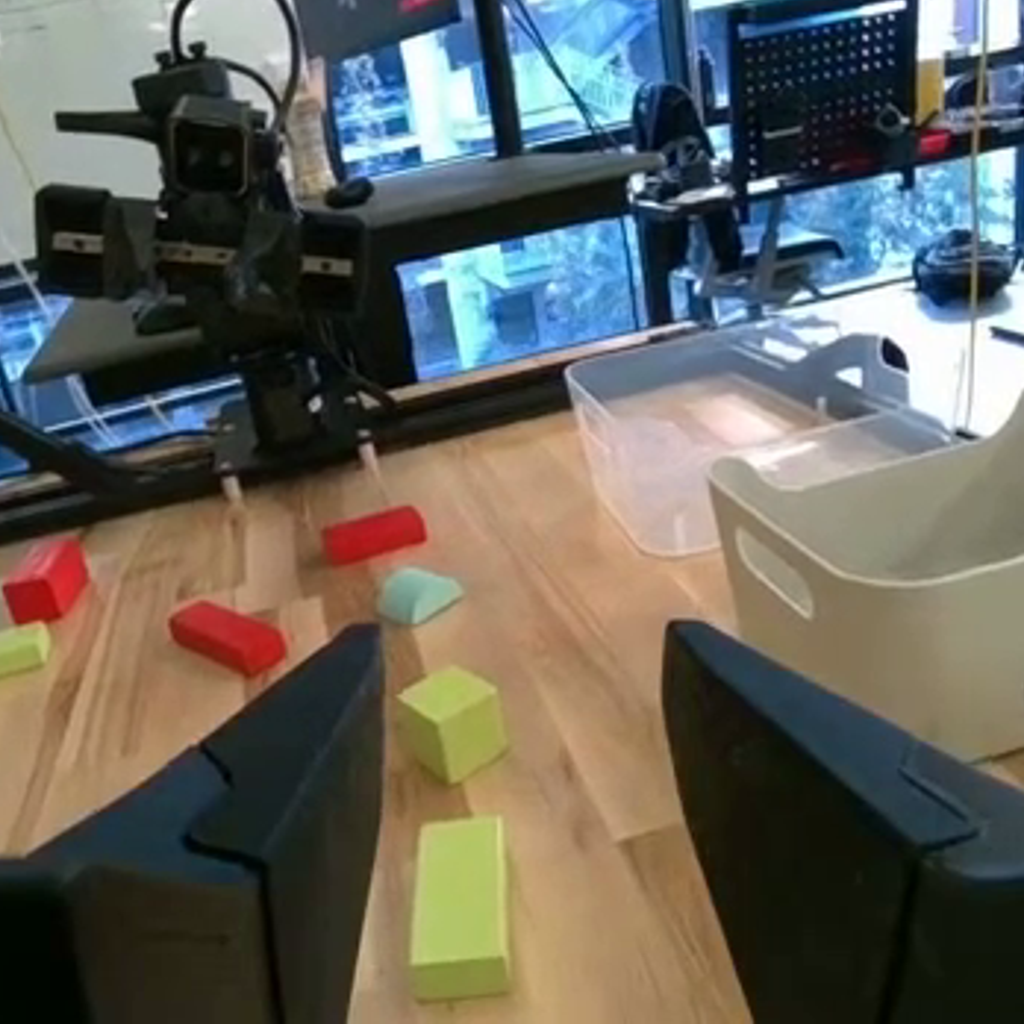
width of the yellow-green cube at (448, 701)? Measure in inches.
1.7 in
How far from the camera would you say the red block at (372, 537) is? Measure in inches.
23.3 in
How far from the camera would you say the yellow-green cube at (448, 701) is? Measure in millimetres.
379 mm
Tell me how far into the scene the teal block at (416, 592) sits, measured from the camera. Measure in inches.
20.0 in
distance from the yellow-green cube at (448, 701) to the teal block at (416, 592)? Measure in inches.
5.3 in
